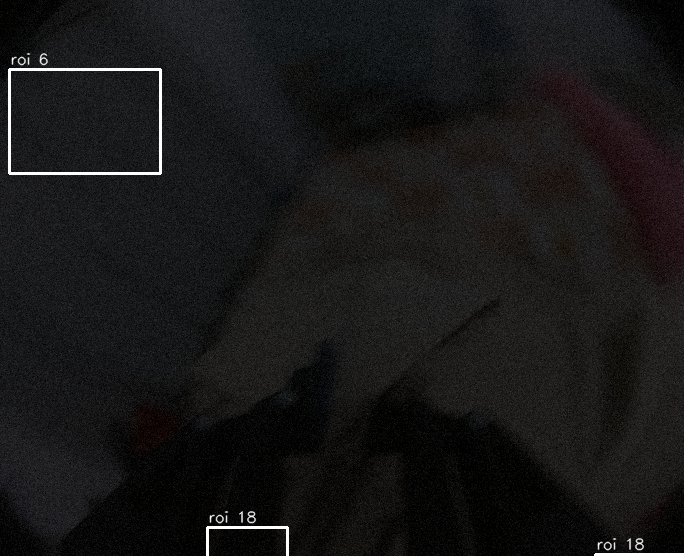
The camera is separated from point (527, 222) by 25.1 cm.
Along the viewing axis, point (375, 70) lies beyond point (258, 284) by 89.8 cm.
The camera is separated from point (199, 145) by 130.2 cm.
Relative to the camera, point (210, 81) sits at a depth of 113.2 cm.
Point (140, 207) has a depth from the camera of 103.5 cm.
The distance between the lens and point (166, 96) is 104.2 cm.
